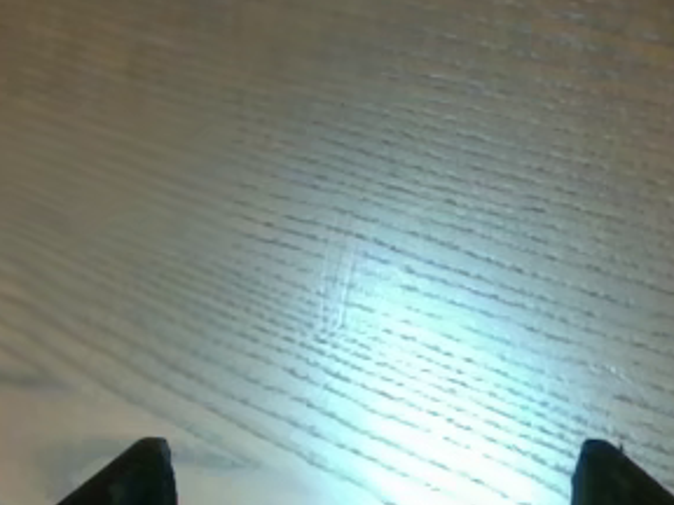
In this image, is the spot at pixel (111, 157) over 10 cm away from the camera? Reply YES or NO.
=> YES
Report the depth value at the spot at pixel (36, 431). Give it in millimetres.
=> It's roughly 306 mm from the lens.
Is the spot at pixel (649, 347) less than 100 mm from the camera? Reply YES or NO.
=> NO
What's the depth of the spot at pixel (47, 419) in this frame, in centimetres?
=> Depth: 30.2 cm.
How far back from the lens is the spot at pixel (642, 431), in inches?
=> Depth: 8.1 in.
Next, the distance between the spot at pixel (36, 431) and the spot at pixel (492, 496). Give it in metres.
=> It comes to 0.181 m.
